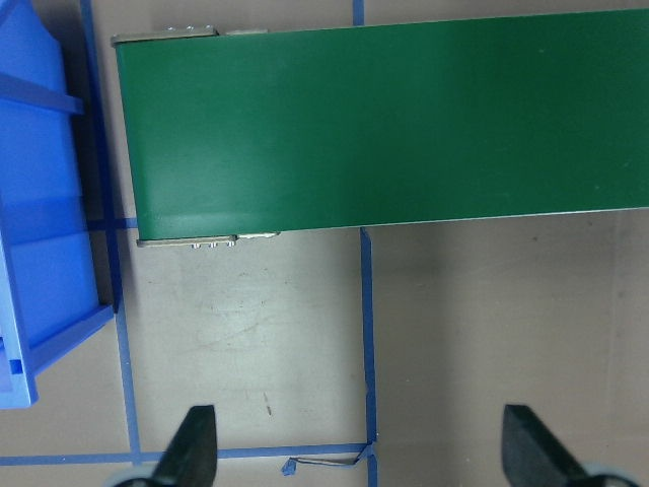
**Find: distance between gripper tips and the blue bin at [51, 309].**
About 12.2 inches straight-line.

